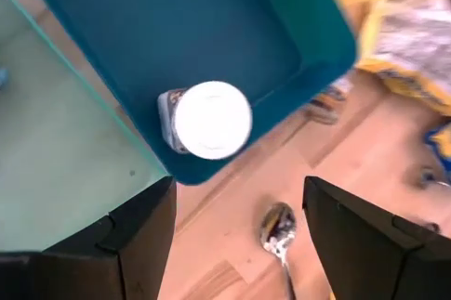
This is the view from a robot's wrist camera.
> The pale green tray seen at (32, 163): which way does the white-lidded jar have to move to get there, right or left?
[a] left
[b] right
a
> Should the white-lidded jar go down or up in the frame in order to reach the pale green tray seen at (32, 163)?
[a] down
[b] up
a
